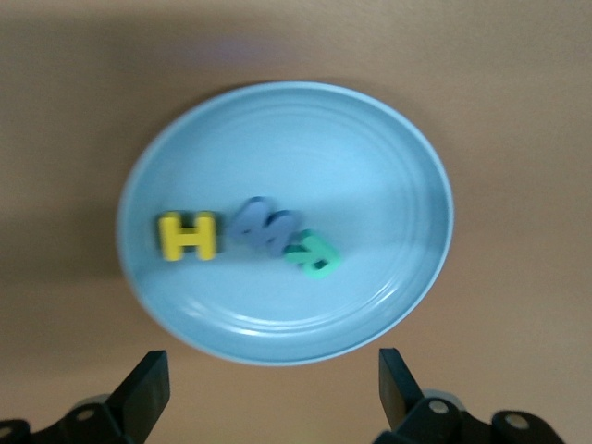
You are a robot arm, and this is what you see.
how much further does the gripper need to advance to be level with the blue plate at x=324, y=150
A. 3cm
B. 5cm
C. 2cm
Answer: B
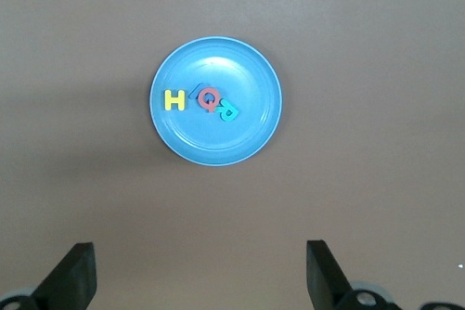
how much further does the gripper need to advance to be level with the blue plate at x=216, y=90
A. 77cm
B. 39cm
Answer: B
